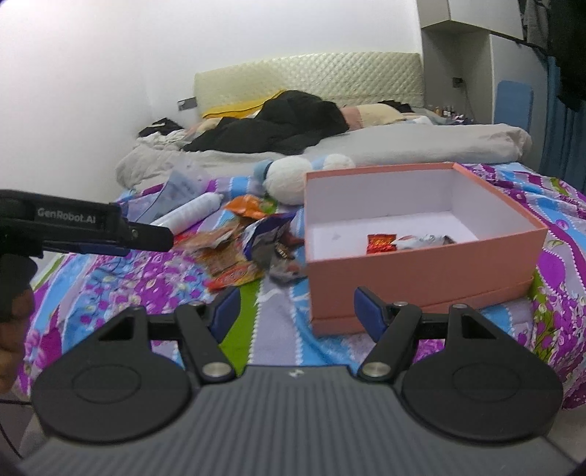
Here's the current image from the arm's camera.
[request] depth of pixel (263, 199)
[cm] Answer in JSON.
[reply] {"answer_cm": 73.8}
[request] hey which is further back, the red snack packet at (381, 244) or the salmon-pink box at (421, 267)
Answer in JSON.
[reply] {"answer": "red snack packet"}
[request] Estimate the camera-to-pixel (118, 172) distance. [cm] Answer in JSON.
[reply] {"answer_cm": 110.6}
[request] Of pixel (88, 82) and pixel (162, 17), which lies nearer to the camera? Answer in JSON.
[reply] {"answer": "pixel (88, 82)"}
